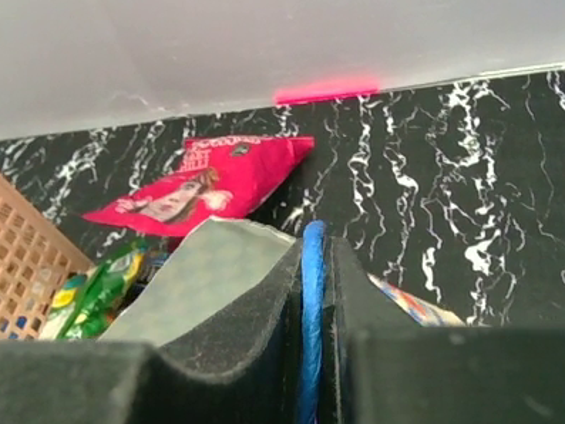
### camera to the pink packet seen at (205, 187) distance pls
Use inches. Round it.
25

### How far is the point at (437, 17) from where the picture was taken? Use inches. Round it.
28

### Camera-wise, the point at (271, 345) or the point at (33, 29), which is closer?
point at (271, 345)

### Which is closest to the camera between the point at (282, 275) and the point at (54, 181)?
point at (282, 275)

### The point at (64, 226) vs the point at (332, 211), which is nearer the lens?
point at (332, 211)

### I need the actual distance from the pink packet seen at (205, 187) to the point at (33, 29), not the on-screen one. Use inches. Round it.
17

